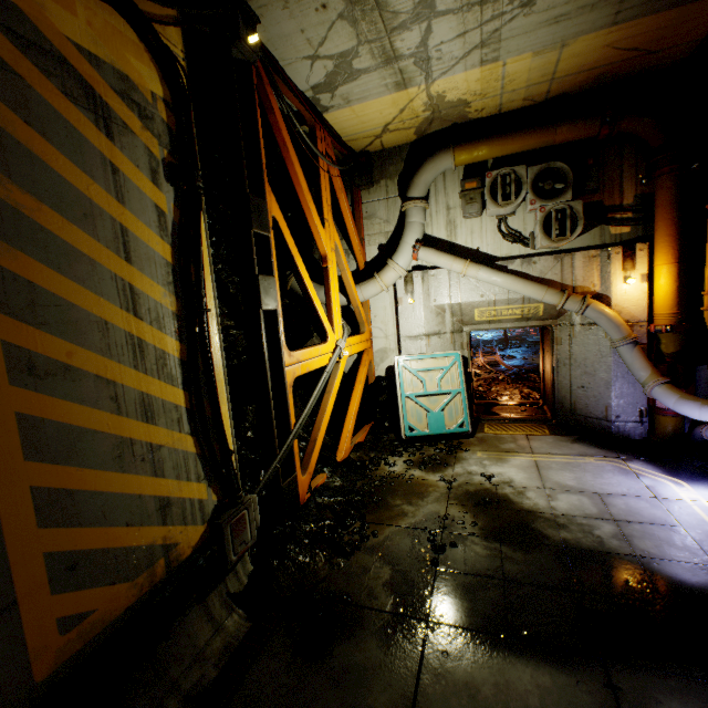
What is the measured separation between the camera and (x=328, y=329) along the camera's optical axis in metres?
6.90

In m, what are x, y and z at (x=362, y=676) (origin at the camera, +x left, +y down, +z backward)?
(-0.07, 2.83, -3.10)

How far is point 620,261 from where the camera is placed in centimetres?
721

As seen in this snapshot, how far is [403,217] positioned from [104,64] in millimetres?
6971

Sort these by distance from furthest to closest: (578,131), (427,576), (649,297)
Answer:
(649,297)
(578,131)
(427,576)

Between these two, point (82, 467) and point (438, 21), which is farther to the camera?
point (438, 21)

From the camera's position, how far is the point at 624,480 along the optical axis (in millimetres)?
5918

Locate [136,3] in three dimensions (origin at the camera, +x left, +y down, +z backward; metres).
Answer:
(1.96, -3.16, -3.20)

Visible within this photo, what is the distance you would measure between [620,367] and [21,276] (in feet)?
30.7

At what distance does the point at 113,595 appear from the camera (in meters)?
2.78

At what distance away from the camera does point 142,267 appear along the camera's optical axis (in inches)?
123

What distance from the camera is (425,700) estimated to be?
2867 mm

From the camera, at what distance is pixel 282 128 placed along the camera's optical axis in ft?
18.4

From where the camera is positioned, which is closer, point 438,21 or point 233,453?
point 233,453

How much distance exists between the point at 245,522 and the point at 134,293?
8.96ft

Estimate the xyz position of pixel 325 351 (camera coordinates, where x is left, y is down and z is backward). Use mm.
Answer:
(539, -53, -6758)

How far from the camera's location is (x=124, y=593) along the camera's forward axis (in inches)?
113

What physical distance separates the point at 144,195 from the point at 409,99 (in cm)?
585

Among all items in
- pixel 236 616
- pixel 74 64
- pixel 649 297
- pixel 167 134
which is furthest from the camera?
pixel 649 297

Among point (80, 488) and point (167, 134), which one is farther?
point (167, 134)

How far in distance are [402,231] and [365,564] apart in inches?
273

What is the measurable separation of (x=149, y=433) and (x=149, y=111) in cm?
296

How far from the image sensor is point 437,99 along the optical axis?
22.7 feet
